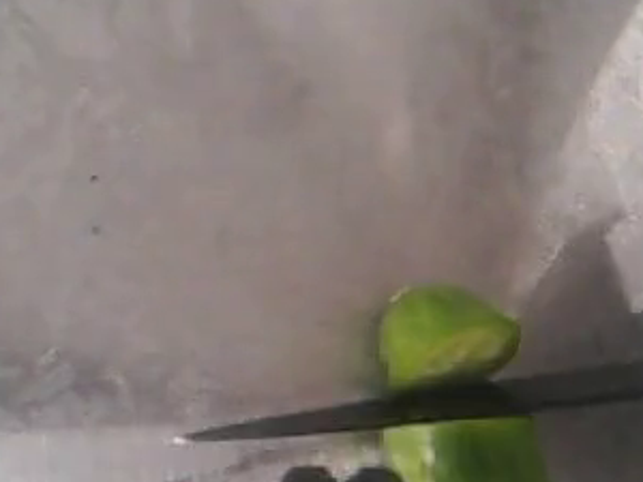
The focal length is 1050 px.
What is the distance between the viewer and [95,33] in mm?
168

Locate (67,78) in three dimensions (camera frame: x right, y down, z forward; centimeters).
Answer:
(-4.0, -2.5, 16.6)

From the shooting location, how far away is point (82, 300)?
16.0 cm

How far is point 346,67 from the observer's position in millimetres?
180

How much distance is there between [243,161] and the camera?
0.562 feet

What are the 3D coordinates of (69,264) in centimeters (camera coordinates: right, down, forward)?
(-3.8, 0.4, 16.0)

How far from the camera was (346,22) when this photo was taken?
0.595 feet

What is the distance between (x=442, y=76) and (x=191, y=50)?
0.04 meters

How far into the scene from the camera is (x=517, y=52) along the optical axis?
0.19m

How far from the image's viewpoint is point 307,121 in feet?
0.58

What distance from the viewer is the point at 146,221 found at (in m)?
0.17

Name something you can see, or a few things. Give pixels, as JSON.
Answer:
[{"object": "knife", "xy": [590, 382]}]
